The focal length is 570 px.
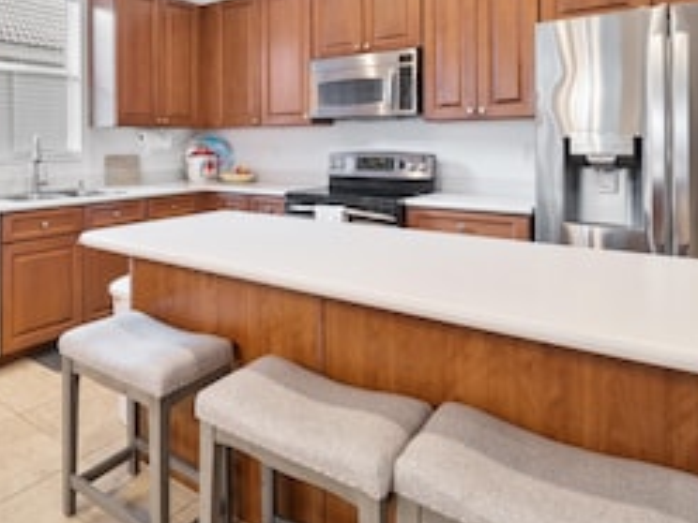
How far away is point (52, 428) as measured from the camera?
93.1 inches

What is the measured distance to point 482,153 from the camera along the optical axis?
12.8 ft

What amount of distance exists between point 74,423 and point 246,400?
766mm

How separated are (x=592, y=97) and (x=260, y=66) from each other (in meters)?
2.24

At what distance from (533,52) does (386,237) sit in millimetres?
1872

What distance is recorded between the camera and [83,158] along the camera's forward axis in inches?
147

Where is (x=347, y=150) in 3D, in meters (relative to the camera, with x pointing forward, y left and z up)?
(4.23, 0.08, 0.85)

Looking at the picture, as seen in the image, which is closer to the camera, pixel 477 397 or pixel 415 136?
pixel 477 397

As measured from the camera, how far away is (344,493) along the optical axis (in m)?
1.29

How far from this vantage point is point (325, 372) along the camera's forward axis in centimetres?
170

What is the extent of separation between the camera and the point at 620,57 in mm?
2735

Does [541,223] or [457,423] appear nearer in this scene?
[457,423]

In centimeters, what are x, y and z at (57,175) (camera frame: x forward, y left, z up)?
(357, 204, 59)

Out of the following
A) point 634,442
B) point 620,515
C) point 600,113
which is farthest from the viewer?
point 600,113

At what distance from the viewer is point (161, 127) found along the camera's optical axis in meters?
4.24

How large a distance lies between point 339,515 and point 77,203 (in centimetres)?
218

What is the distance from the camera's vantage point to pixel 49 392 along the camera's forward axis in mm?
2667

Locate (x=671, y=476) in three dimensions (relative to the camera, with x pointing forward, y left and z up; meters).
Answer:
(1.32, -0.52, -0.34)

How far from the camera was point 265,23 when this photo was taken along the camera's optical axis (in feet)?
13.2

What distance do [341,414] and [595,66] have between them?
7.03 ft

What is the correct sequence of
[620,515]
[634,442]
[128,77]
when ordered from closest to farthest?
1. [620,515]
2. [634,442]
3. [128,77]

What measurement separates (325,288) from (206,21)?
12.2 ft

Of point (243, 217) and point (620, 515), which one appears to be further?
point (243, 217)
